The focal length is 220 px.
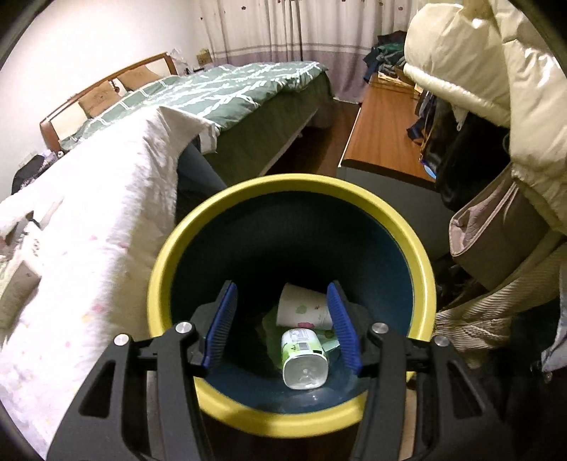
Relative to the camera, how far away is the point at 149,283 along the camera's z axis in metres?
0.161

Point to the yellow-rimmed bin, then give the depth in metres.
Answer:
(167,270), 0.165 metres

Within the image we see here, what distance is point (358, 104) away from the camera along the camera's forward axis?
2211 mm

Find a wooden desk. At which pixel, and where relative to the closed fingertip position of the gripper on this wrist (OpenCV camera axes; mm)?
(383, 138), offset (288, -301, 400)

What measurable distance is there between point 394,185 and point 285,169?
3.553 feet

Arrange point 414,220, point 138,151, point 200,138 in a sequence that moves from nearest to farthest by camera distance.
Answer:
point 138,151 → point 200,138 → point 414,220

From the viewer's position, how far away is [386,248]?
0.193 m

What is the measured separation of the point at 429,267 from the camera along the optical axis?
143mm

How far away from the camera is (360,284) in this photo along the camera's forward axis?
24.6 cm

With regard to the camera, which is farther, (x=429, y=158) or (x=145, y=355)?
(x=429, y=158)

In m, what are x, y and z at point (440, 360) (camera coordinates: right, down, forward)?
(0.057, 0.046, 0.052)

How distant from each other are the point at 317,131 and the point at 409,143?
147.5cm

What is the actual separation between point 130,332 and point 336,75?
9.377 feet

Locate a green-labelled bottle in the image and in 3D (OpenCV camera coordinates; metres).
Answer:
(304,358), at (0.024, 0.135, 0.203)

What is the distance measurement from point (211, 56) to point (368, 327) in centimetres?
361.9

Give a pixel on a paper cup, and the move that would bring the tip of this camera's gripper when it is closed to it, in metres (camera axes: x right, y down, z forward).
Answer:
(301, 310), offset (0.027, 0.072, 0.157)

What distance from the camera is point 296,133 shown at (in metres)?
1.268

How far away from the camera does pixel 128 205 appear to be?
165 millimetres

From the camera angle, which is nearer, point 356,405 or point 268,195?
point 356,405

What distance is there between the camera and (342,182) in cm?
21.4

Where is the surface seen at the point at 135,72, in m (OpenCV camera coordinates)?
(-1.697, -1.856, 1.574)
